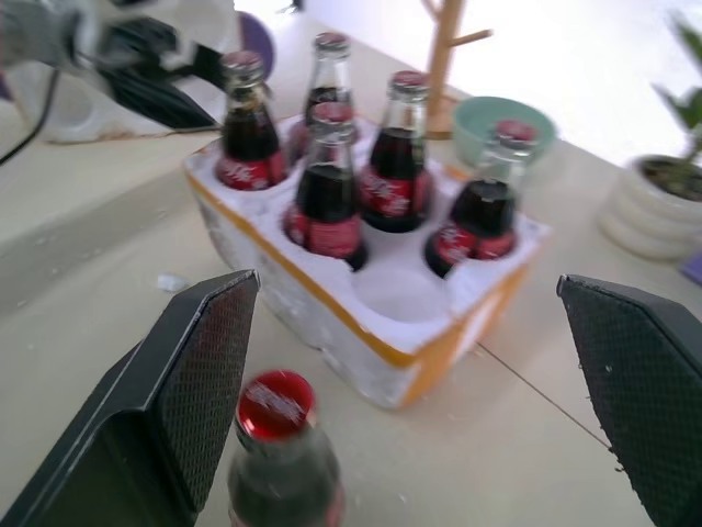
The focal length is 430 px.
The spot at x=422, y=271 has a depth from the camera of 32 cm.
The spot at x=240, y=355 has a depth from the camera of 9 cm.
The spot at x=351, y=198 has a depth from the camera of 29 cm.
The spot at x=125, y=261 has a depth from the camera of 40 cm.
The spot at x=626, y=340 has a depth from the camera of 8 cm.
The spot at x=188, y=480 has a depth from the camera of 6 cm.
